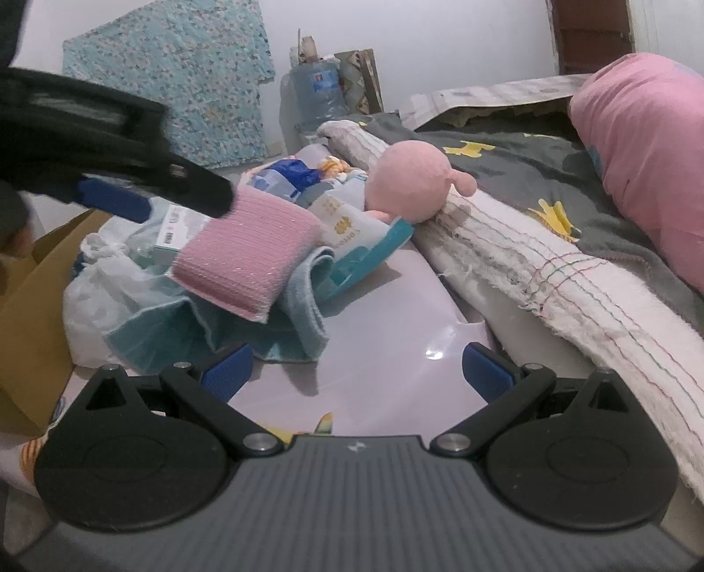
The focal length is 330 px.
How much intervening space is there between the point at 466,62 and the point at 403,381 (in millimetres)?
2311

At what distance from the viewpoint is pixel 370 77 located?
1.644 m

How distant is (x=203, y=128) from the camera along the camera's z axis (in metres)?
1.632

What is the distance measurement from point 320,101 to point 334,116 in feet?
0.352

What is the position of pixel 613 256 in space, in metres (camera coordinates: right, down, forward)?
(0.200, -0.011, 0.200)

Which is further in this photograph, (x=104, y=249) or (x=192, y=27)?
(x=192, y=27)

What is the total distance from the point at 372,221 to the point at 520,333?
140 millimetres

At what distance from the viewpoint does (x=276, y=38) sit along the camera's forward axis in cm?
149.5

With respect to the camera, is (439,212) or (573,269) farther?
(439,212)

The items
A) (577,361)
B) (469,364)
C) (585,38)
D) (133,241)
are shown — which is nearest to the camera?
(469,364)

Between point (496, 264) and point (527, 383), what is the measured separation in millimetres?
164

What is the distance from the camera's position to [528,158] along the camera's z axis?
396mm

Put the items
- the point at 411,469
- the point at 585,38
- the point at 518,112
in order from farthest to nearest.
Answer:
the point at 585,38 > the point at 518,112 > the point at 411,469

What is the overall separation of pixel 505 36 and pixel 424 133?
7.054 ft

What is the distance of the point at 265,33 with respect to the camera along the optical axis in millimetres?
1463

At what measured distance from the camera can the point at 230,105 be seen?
63.76 inches

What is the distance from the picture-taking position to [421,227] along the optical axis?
317 millimetres

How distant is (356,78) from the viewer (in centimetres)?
162.6

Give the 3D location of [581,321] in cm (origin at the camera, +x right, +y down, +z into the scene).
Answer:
(12.8, 2.9, 15.5)

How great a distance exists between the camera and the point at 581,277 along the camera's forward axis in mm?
176

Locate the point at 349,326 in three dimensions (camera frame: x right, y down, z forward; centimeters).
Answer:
(-0.6, 4.2, 24.1)

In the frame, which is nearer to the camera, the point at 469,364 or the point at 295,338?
the point at 469,364

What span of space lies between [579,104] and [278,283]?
0.428 m
